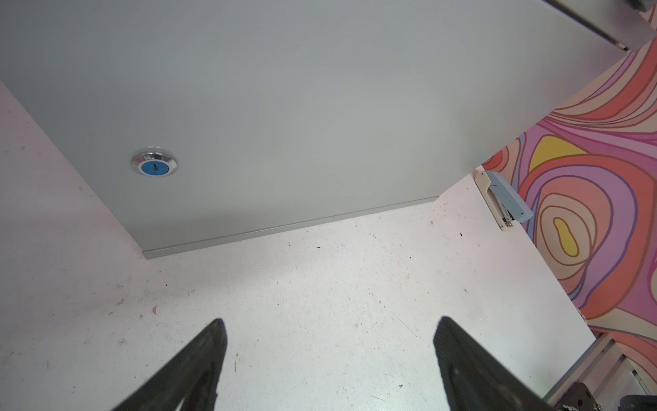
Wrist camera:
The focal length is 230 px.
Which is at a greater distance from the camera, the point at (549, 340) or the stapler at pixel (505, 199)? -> stapler at pixel (505, 199)
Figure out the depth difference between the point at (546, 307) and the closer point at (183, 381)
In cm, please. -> 43.6
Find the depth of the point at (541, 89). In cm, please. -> 26.8
